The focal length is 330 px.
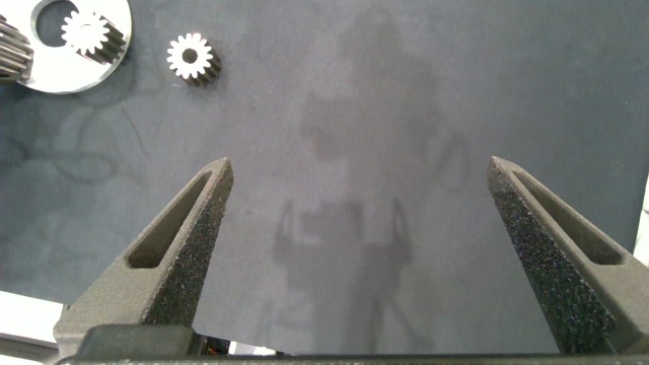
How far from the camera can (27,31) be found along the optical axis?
0.322 metres

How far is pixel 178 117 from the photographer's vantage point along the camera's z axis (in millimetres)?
327

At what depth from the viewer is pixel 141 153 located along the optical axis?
32.5cm

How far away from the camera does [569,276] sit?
3.14 inches

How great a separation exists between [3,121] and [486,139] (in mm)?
481

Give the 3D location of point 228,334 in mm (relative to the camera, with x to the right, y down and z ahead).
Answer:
(-98, 147, 318)

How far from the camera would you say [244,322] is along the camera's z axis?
31.9 centimetres

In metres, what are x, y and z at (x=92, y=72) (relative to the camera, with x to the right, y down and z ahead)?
(-0.231, -0.108, 0.319)

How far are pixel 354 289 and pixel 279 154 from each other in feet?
0.495

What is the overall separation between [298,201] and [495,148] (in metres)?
0.202

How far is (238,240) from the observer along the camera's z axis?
32.2 centimetres

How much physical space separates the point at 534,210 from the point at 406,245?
0.234 meters

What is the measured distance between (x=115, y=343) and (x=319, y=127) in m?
0.281

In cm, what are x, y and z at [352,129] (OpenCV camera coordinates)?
(2.3, -5.3, 32.6)

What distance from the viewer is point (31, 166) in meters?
0.325

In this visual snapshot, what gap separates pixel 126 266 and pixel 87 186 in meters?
0.314

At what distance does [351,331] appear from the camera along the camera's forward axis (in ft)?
1.044

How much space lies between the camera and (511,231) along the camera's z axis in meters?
0.110
